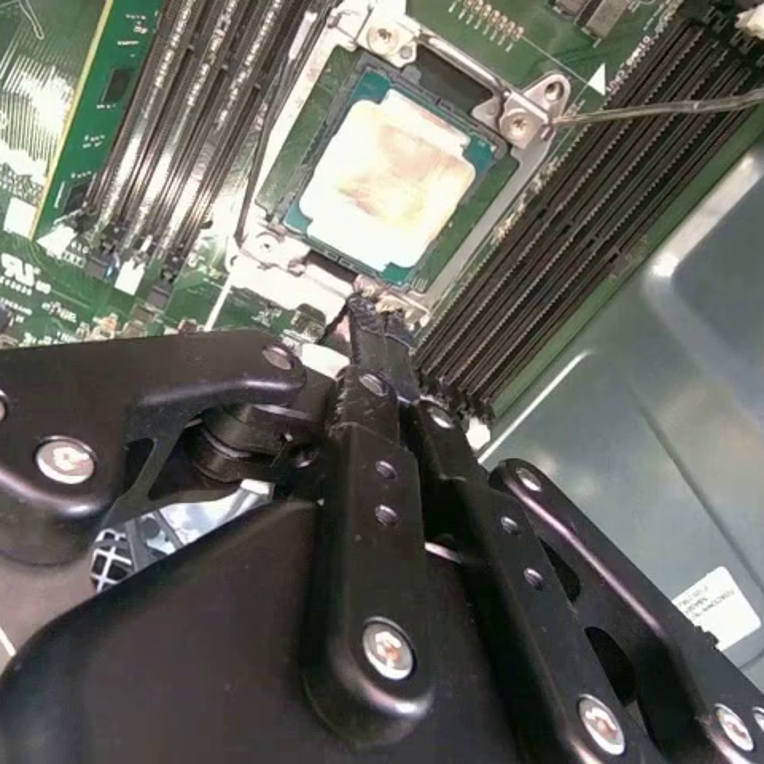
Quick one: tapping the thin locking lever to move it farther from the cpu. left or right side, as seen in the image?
Left

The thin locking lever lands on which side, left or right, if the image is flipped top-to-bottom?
Right

